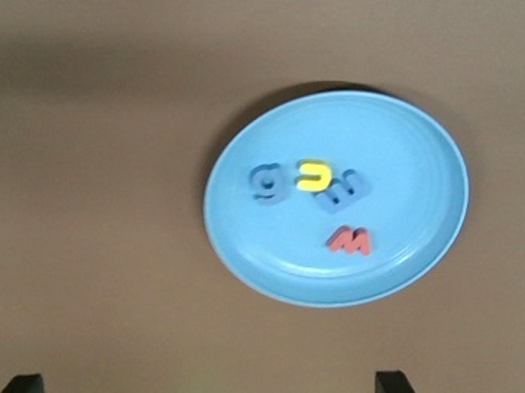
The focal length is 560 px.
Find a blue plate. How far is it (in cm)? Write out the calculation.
Position in the image: (337, 195)
Edge pixels: (204, 198), (467, 198)
Span in the image = 467 - 204 = 263 px
Actual span ≈ 19.6 cm
Depth = focal length · actual span / span in the image = 560 · 19.6 / 263 = 41.7 cm
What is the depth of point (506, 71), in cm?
38.9
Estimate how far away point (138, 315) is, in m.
0.516
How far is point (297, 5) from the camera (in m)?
0.367
